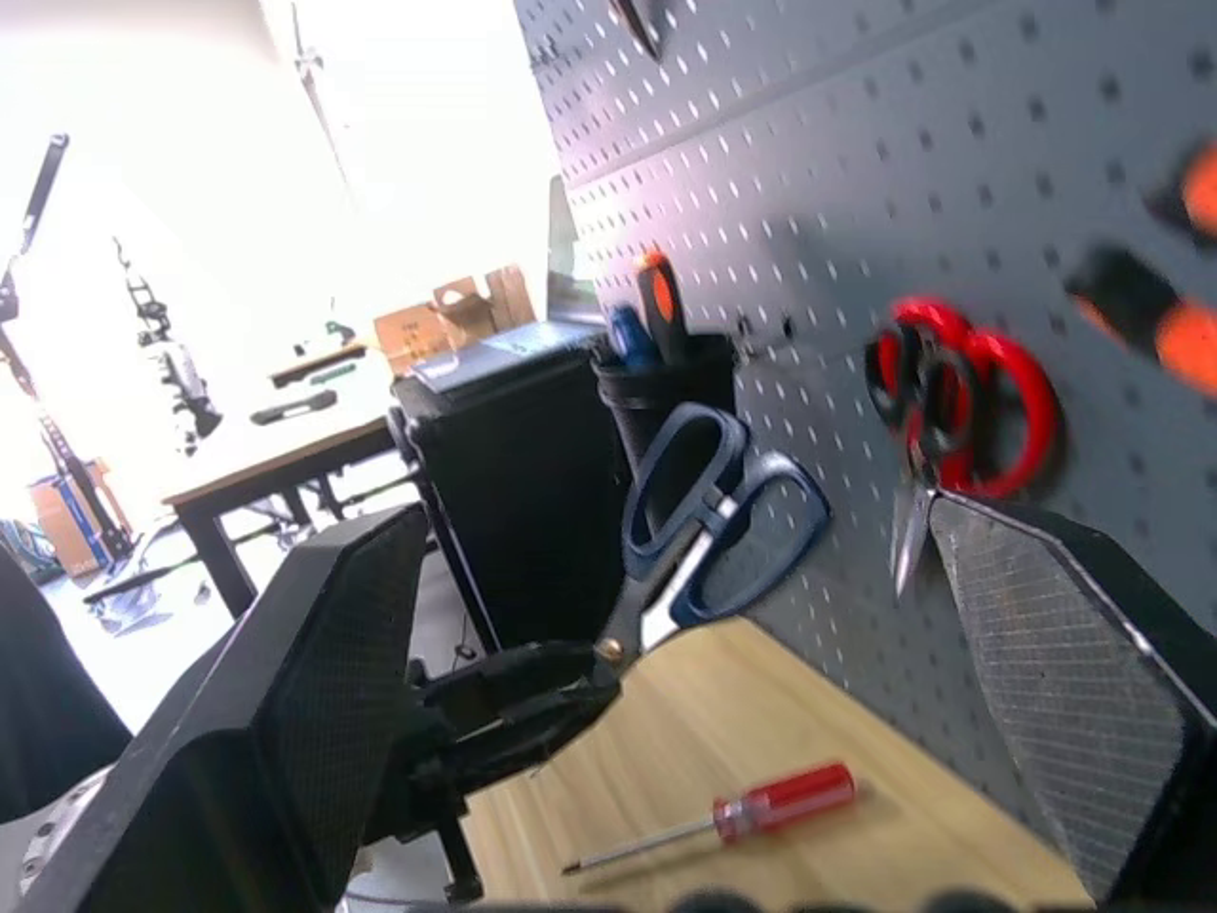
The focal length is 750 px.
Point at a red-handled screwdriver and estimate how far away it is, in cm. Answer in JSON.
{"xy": [788, 799], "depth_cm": 43.2}
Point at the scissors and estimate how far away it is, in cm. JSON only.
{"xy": [936, 369], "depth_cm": 29.6}
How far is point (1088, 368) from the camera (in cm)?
25.1
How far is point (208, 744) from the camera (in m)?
0.06
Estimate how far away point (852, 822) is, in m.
0.41
